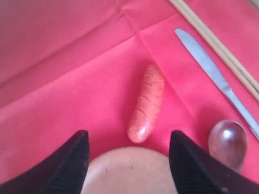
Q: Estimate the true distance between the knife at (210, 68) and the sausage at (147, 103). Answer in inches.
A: 3.7 inches.
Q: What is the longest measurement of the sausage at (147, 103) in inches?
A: 3.7 inches.
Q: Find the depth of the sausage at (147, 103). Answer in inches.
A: 8.6 inches.
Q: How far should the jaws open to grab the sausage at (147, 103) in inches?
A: 1.1 inches.
